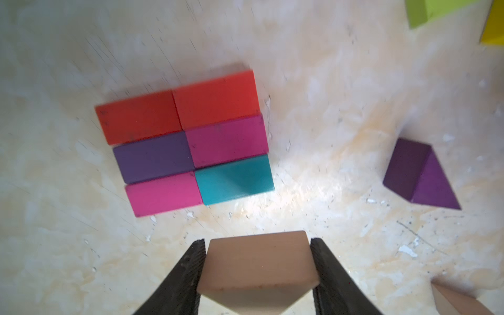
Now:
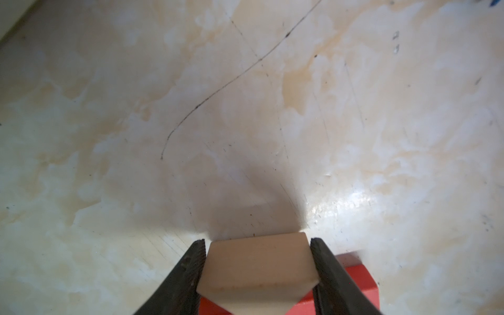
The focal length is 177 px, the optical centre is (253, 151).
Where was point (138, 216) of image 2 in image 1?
[67, 17]
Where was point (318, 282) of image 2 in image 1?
on the gripper
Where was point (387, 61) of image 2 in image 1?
out of view
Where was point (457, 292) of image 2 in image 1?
[338, 110]
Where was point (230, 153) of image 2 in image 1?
out of view
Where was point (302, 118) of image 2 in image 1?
out of view
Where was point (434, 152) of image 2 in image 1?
out of view
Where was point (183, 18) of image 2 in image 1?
out of view
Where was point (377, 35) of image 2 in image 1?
out of view
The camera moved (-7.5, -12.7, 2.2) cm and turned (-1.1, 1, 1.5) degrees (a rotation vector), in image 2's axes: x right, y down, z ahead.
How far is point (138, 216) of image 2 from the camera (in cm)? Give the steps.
Match in image 1: (67, 17)
Lens distortion: small, but non-square pixels can throw off triangulation
Estimated depth ≈ 10.4 cm
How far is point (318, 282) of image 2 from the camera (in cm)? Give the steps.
Match in image 1: it moves with the camera, so can't triangulate
Estimated depth ≈ 7.5 cm
